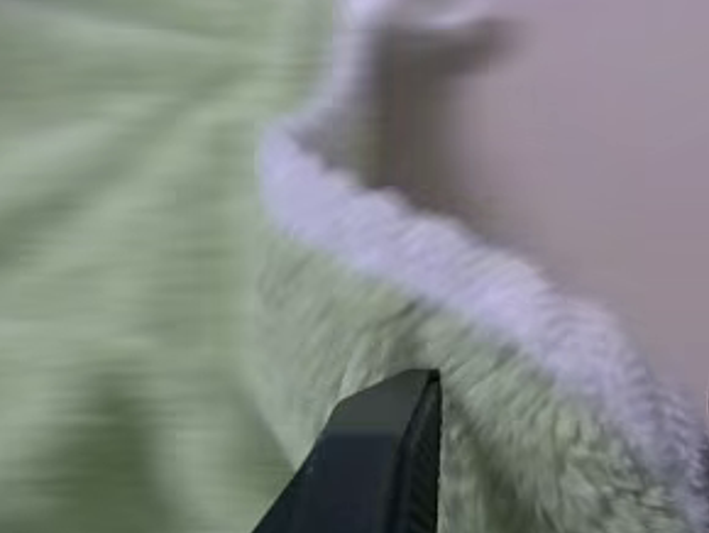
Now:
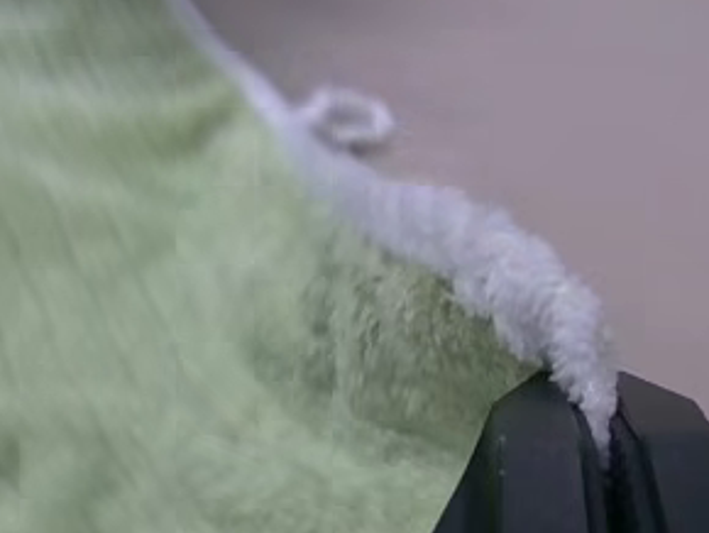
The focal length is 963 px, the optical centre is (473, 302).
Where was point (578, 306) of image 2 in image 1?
moved
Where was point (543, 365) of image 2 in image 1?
on the gripper
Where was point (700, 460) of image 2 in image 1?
on the gripper
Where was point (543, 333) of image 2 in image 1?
moved
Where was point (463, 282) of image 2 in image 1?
moved
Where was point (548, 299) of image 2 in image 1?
moved
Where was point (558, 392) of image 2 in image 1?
on the gripper
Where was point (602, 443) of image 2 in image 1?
on the gripper
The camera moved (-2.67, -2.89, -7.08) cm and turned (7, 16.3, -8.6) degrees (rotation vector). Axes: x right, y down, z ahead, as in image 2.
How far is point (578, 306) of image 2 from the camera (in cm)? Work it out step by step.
Same point in image 1: it moved, so can't triangulate
Depth ≈ 9.3 cm
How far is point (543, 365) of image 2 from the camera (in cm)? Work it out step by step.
Same point in image 1: it moves with the camera, so can't triangulate
Depth ≈ 9.1 cm
